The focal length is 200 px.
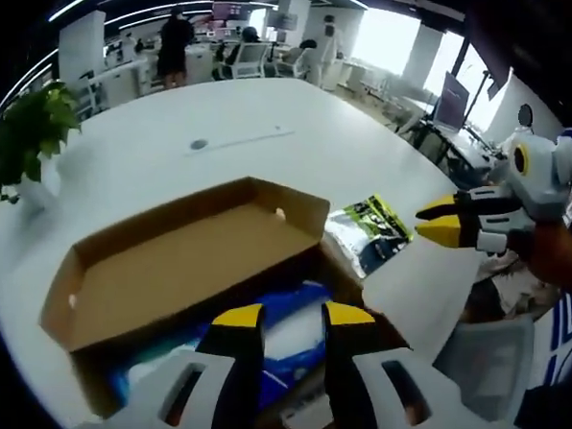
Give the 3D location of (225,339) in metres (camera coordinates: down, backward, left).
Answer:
(0.047, -0.064, 0.024)

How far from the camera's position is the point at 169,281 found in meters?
0.158

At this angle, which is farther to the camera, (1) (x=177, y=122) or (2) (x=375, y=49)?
(2) (x=375, y=49)

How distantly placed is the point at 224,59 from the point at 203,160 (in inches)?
107.43

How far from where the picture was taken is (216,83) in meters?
0.762

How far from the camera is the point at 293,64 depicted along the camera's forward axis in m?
2.447

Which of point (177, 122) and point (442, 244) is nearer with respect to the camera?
point (442, 244)

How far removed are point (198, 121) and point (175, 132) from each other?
8.1 centimetres

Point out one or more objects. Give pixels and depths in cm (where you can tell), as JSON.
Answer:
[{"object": "monitor", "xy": [453, 98]}, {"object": "pouch", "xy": [368, 231], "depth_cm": 32.2}, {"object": "round white table", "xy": [229, 120], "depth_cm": 50.6}]

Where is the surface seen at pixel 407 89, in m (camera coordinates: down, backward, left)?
(-2.618, -3.064, -2.496)

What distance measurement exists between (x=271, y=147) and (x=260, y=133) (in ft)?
0.221

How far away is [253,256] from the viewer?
183 millimetres

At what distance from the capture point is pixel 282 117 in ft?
1.832

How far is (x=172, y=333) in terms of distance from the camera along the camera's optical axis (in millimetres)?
142

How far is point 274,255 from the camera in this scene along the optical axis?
179mm

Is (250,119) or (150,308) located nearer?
(150,308)

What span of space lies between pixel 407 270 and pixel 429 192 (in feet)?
0.964

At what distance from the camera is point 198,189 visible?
12.86 inches
